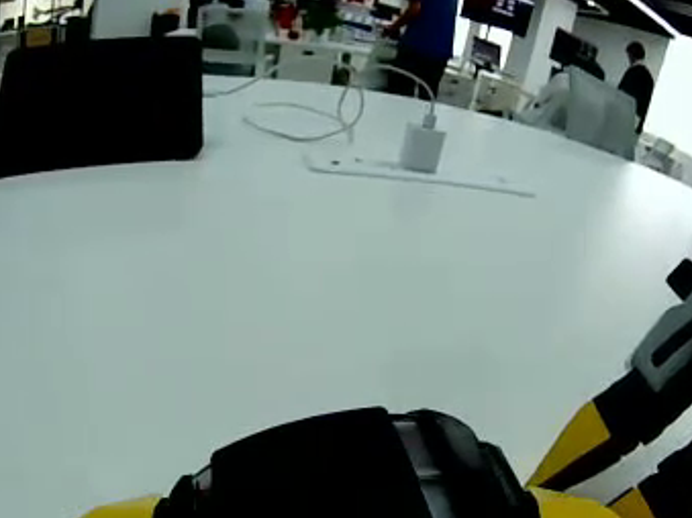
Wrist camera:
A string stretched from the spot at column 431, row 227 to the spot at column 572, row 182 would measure 17.3 in.
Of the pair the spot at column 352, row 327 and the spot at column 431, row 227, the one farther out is the spot at column 431, row 227.
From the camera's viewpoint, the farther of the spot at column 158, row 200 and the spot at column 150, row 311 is the spot at column 158, row 200.
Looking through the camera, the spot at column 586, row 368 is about 9.3 in away.
